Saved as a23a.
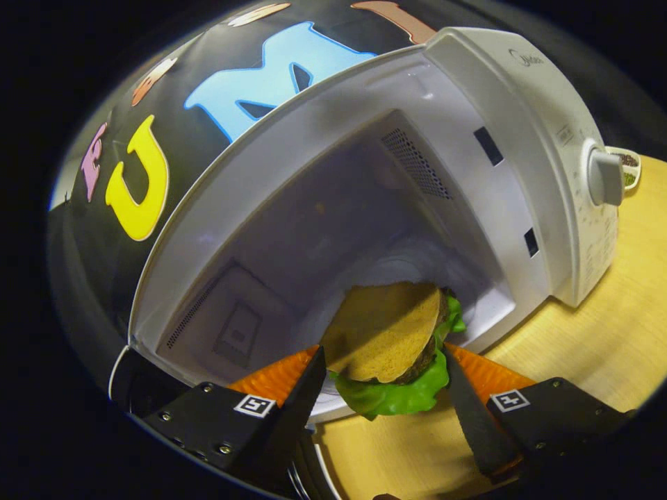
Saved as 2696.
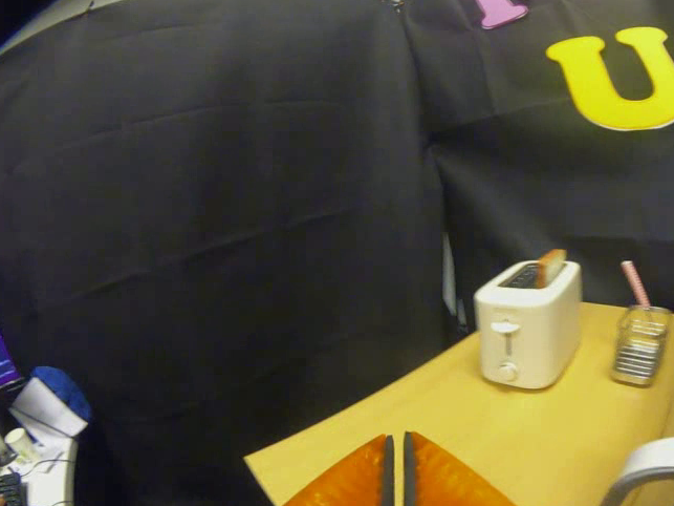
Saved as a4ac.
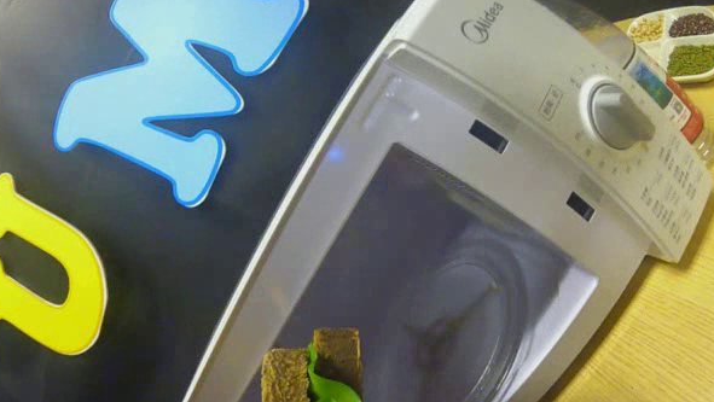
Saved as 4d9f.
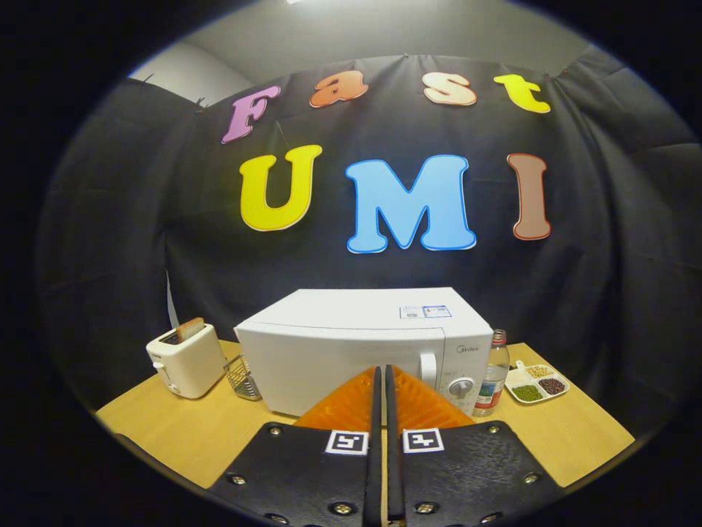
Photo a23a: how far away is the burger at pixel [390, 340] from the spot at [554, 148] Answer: 146 mm
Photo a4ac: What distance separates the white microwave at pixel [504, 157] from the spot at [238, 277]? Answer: 432 mm
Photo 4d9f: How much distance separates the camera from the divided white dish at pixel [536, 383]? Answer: 341 mm
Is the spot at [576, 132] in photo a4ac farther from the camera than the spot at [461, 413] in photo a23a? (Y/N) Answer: Y
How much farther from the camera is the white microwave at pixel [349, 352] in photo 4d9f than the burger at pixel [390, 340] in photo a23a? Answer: 191 mm
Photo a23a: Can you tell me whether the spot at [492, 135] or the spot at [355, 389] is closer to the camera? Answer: the spot at [492, 135]
